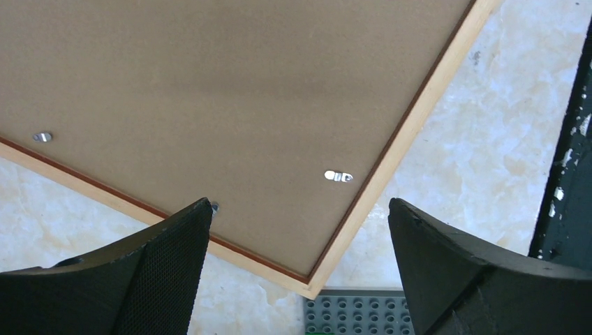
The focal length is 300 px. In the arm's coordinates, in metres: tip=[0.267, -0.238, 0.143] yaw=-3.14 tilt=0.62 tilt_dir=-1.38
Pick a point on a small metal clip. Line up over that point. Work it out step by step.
Small metal clip: at (334, 176)
Where the gripper would land: (319, 155)
Offset right in the picture ≈ 0.014 m
Offset up in the picture ≈ -0.018 m
Picture right, in the arm's axes = (cos(yaw), sin(yaw)) = (cos(-3.14), sin(-3.14)) = (-1.000, -0.002)
Picture up, in the arm's axes = (-sin(yaw), cos(yaw)) = (0.002, -1.000)
Move = offset right · picture right + offset up · picture up = 0.014 · (-1.000, -0.002) + (-0.018) · (0.002, -1.000) = (-0.014, 0.018) m
Goal = tip + move = (0.267, -0.238) + (-0.014, 0.018) = (0.253, -0.220) m
Length of the move = √((-0.014)² + 0.018²) = 0.023 m
Lined up to begin with (within 0.02 m)? 0.023 ≥ 0.02, so no
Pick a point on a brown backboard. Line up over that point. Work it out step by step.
Brown backboard: at (212, 99)
Where the gripper would land: (319, 155)
Offset right in the picture ≈ -0.091 m
Offset up in the picture ≈ 0.047 m
Picture right, in the arm's axes = (cos(yaw), sin(yaw)) = (cos(-3.14), sin(-3.14)) = (-1.000, -0.002)
Picture up, in the arm's axes = (-sin(yaw), cos(yaw)) = (0.002, -1.000)
Move = offset right · picture right + offset up · picture up = -0.091 · (-1.000, -0.002) + 0.047 · (0.002, -1.000) = (0.091, -0.047) m
Goal = tip + move = (0.267, -0.238) + (0.091, -0.047) = (0.358, -0.285) m
Length of the move = √(0.091² + (-0.047)²) = 0.102 m
Lined up to begin with (within 0.02 m)? 0.102 ≥ 0.02, so no
